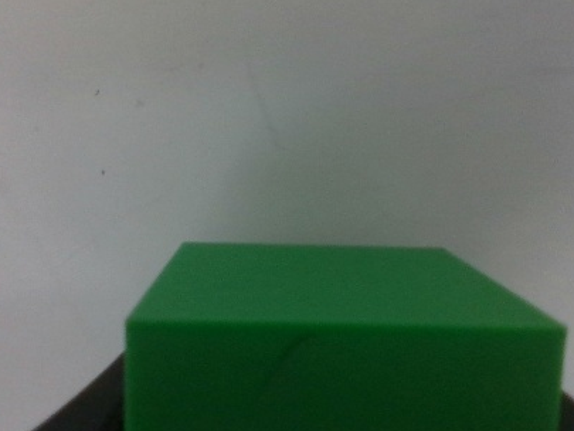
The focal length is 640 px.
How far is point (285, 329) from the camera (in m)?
0.07
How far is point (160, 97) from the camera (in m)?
0.12
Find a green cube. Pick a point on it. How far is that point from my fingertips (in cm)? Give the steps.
Where the fingertips would meet: at (306, 394), depth ~ 11.9 cm
Green cube: at (330, 359), depth ~ 7.2 cm
Forward = object depth - fingertip depth = 7.2 - 11.9 = -4.7 cm
Right of the fingertips ~ 0.0 cm
Down from the fingertips ~ -1.7 cm
Distance = sqrt(forward**2 + right**2 + down**2) = sqrt((-4.7)**2 + 0.0**2 + (-1.7)**2) = 5.0 cm
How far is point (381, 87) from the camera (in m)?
0.13
